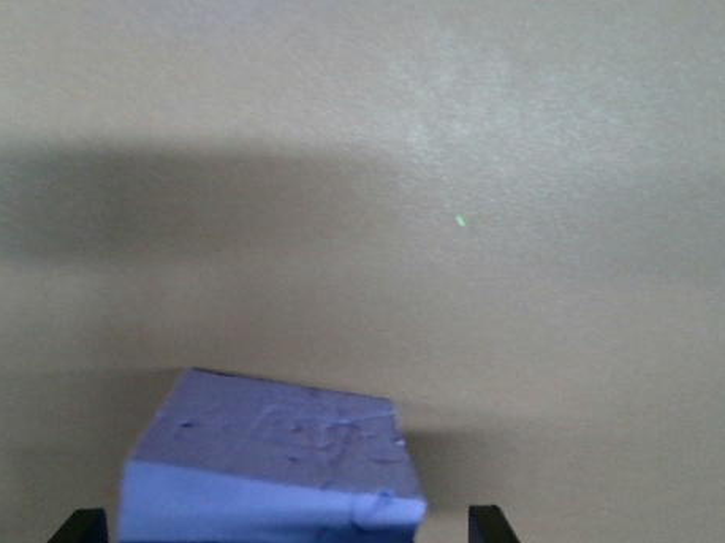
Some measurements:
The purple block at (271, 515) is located 4 centimeters from the end effector's fingertips.
